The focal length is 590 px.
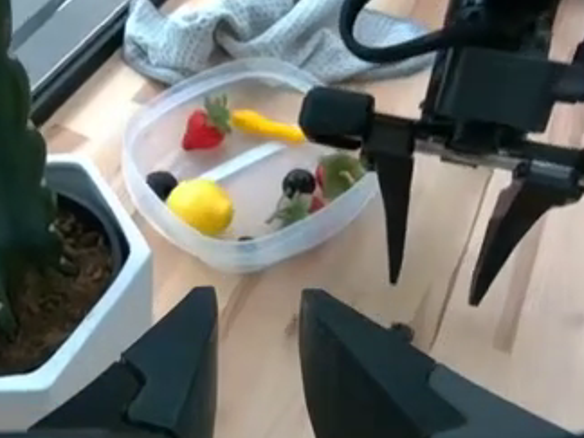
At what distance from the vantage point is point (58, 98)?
1.740 ft

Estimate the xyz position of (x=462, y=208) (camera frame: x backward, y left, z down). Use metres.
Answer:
(-0.496, -0.135, -0.009)

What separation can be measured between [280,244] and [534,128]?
0.585 feet

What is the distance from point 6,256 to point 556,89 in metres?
0.261

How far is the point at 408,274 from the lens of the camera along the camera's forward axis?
45.2cm

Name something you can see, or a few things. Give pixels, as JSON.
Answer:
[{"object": "clear tupperware", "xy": [244, 179]}]

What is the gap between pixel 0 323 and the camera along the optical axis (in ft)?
0.798

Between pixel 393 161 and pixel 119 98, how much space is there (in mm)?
307

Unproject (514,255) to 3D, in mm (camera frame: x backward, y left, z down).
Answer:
(-474, -167, 27)

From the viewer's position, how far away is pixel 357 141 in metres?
0.368

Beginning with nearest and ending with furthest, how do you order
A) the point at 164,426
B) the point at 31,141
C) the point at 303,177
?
the point at 164,426
the point at 31,141
the point at 303,177

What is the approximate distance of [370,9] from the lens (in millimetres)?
661

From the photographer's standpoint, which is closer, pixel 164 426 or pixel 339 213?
pixel 164 426

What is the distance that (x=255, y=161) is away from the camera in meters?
0.496

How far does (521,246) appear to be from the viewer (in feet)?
1.572

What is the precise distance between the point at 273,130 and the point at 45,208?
29.6 cm

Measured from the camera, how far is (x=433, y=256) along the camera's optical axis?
46.4cm

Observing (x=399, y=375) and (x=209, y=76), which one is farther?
(x=209, y=76)
